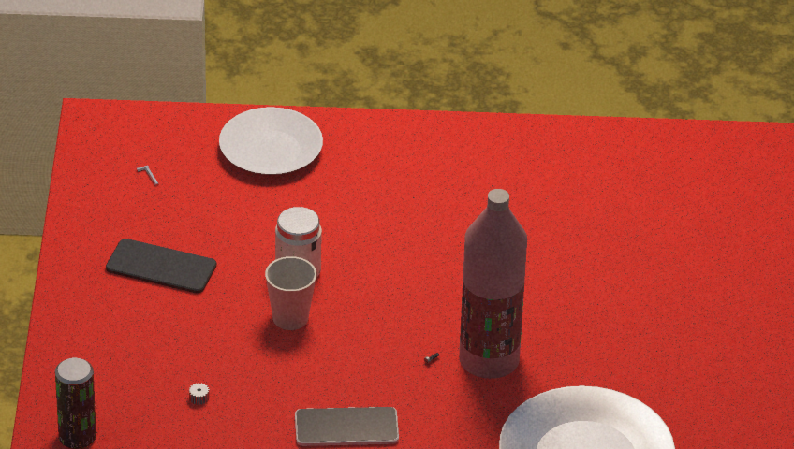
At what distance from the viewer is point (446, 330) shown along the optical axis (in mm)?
5138

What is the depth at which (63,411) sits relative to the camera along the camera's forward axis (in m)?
4.890

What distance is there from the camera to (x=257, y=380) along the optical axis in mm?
5051

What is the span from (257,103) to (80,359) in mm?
2048

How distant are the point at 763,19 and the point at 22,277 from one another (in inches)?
64.78

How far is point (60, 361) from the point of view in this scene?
5070 millimetres

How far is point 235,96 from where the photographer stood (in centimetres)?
689.0

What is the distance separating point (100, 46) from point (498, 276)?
5.050 ft

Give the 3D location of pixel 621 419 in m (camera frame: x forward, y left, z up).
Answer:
(4.995, -0.318, -0.277)

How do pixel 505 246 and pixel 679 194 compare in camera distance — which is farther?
pixel 679 194

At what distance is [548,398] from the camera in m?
5.010

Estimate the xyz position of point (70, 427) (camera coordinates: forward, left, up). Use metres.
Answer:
(4.905, 0.455, -0.283)

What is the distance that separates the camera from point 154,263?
5220 millimetres

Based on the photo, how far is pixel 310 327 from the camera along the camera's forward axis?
5136mm

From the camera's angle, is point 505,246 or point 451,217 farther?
point 451,217

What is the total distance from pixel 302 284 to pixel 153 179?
36.4cm
